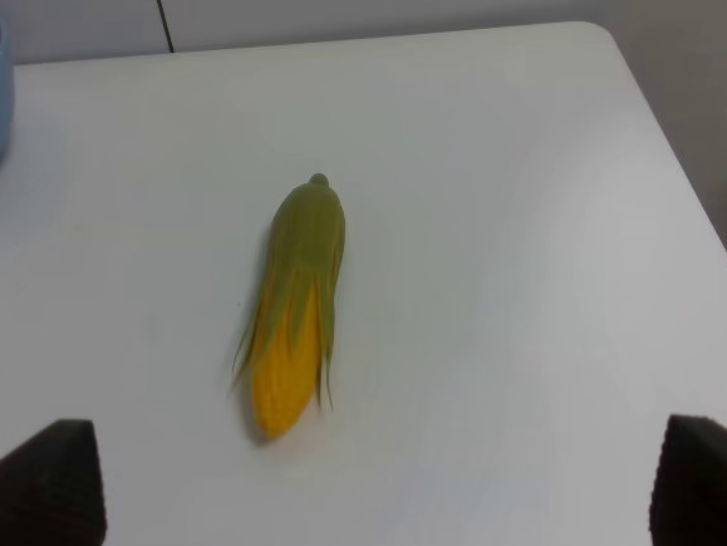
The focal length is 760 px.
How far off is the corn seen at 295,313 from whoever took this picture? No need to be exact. Somewhere near 44 centimeters.
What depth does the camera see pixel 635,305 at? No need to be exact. It's 49 centimeters away.
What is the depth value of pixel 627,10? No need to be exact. Roughly 71 centimeters.
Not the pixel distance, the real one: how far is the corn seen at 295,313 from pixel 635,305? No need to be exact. Approximately 22 centimeters.
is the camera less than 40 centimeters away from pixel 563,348 no
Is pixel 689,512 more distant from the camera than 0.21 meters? no
